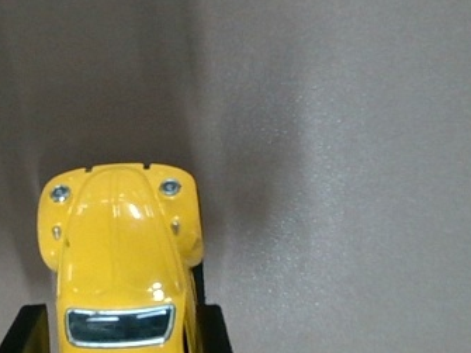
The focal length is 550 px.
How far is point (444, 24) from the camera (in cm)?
14.8
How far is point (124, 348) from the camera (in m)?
0.133
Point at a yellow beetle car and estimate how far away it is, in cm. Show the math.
Pixel: (120, 319)
Opposite edges: (58, 316), (194, 313)
Apparent span = √((194 − 58)² + (316 − 313)²) = 136 px
Real span ≈ 3.5 cm
Depth = focal length × real span ÷ apparent span = 550 × 3.5 ÷ 136 = 14.2 cm
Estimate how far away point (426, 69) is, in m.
0.151
